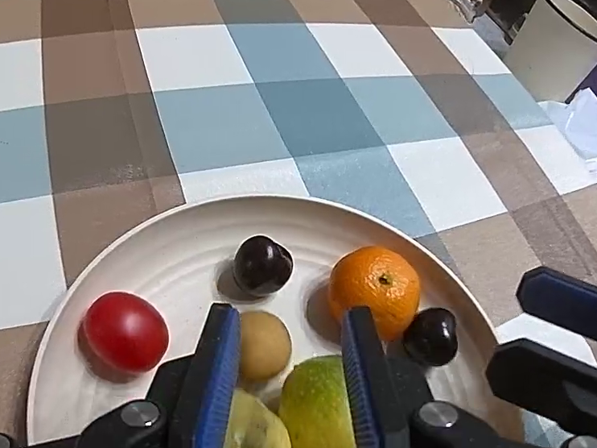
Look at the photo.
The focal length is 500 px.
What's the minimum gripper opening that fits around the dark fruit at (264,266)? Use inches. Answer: Something like 0.9 inches.
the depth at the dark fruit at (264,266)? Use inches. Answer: Roughly 7.8 inches.
